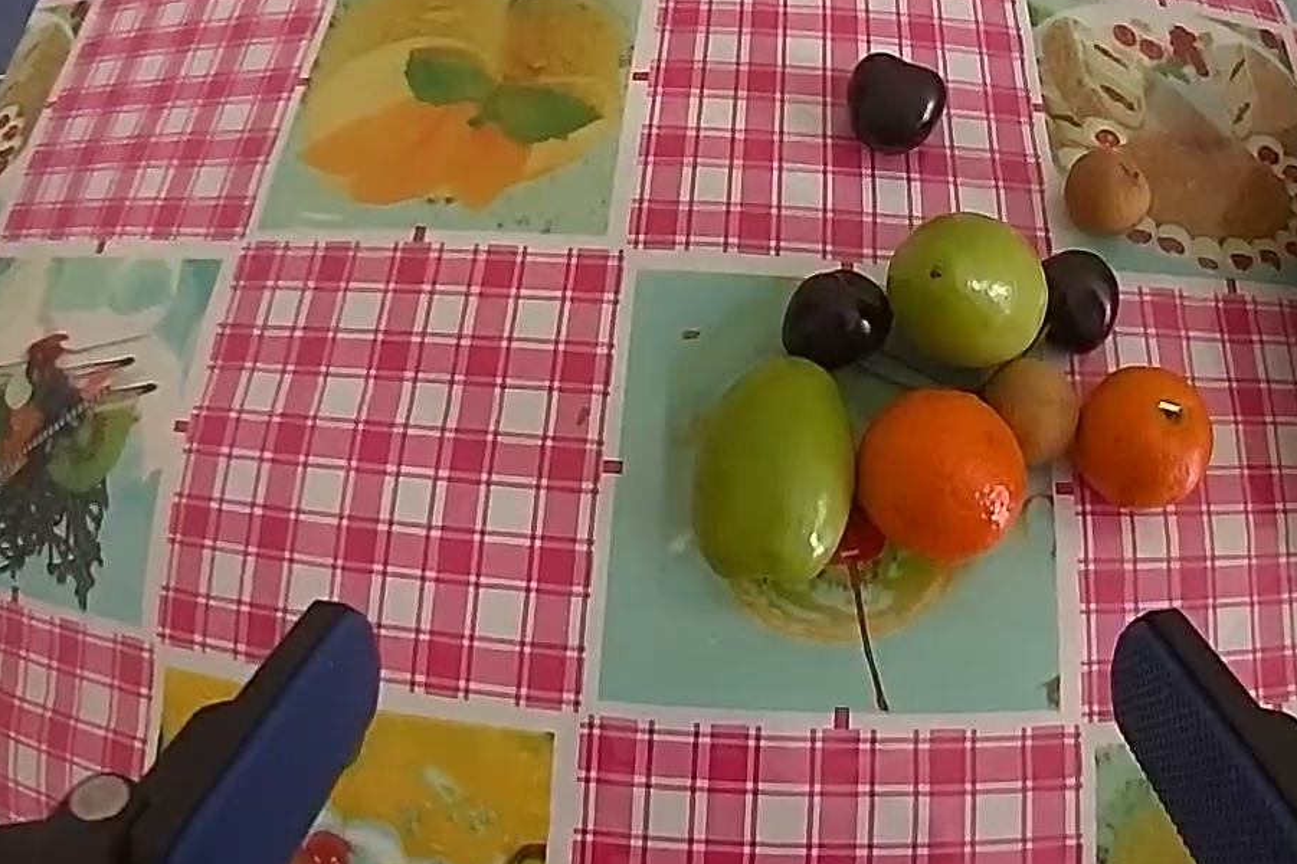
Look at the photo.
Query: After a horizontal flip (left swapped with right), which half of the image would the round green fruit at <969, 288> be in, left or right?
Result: Left
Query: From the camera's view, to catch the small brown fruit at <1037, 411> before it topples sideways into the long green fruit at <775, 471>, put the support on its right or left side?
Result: Left
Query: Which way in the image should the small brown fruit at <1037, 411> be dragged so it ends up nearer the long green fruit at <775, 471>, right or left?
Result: Left
